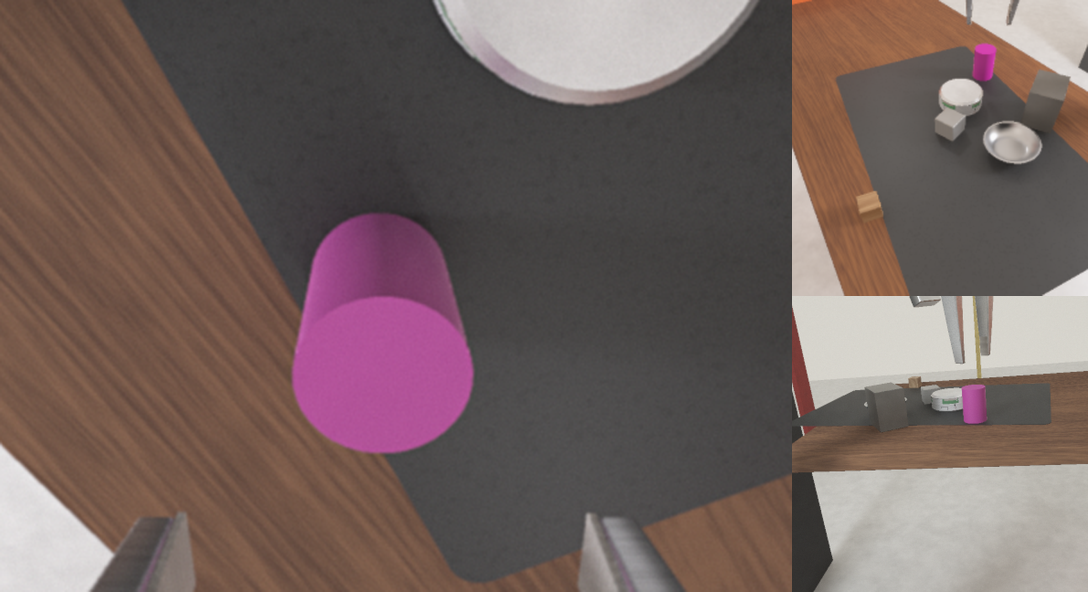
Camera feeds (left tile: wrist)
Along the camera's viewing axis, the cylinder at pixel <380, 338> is 17 centimetres out.
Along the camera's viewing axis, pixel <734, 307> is 24 centimetres out.
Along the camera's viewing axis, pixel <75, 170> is 22 centimetres out.
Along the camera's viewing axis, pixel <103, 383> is 25 centimetres out.
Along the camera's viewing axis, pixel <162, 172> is 22 centimetres out.
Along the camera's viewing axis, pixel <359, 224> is 22 centimetres out.
